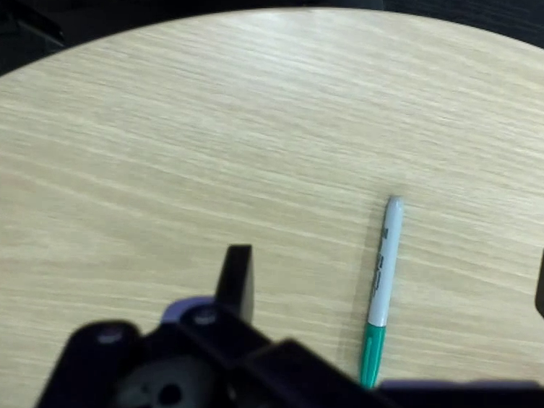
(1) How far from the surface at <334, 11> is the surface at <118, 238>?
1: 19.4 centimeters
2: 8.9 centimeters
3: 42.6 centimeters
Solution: 1: 19.4 centimeters
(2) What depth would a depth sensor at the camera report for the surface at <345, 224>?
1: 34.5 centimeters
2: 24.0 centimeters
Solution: 1: 34.5 centimeters
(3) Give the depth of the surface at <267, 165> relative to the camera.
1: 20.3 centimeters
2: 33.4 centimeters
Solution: 2: 33.4 centimeters
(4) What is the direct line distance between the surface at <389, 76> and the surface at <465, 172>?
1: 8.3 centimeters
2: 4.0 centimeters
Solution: 1: 8.3 centimeters
